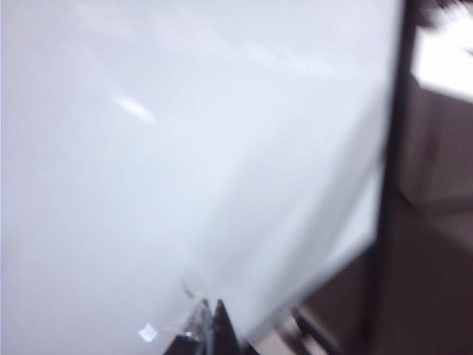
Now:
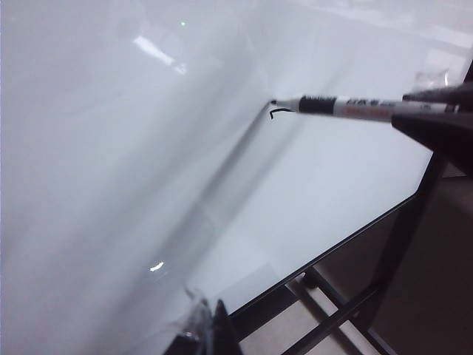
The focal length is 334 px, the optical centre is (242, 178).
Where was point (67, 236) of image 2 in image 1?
[17, 320]
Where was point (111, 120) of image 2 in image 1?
[45, 219]
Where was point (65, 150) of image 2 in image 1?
[6, 249]
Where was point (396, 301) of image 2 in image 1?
[396, 344]
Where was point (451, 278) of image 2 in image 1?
[449, 314]
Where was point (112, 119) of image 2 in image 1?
[46, 218]
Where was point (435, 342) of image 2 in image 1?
out of view
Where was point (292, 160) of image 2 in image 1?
[232, 226]
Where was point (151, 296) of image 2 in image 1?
out of view
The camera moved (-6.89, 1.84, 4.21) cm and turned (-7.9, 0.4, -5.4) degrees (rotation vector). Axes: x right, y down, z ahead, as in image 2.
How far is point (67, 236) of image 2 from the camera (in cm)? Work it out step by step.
In image 1: (17, 320)
Lens distortion: small
With the camera's turn undone = (17, 320) rotated by (7.9, -0.4, 5.4) degrees = (14, 248)
Disparity in x = 14 - 67 = -53 px
Pixels from centre = 14 - 242 = -228 px
Depth = (focal length × move right - pixels from centre × move ahead) / disparity = (334 × (-6.89) - (-228) × 4.21) / (-53) = (-2301.26 - (-959.88)) / (-53) = -1341.38 / (-53) = 25.3 cm
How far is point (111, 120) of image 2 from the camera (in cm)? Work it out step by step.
In image 1: (45, 219)
Lens distortion: small
With the camera's turn undone = (45, 219) rotated by (7.9, -0.4, 5.4) degrees = (42, 154)
Disparity in x = 42 - 111 = -69 px
Pixels from centre = 42 - 242 = -200 px
Depth = (focal length × move right - pixels from centre × move ahead) / disparity = (334 × (-6.89) - (-200) × 4.21) / (-69) = (-2301.26 - (-842)) / (-69) = -1459.26 / (-69) = 21.1 cm
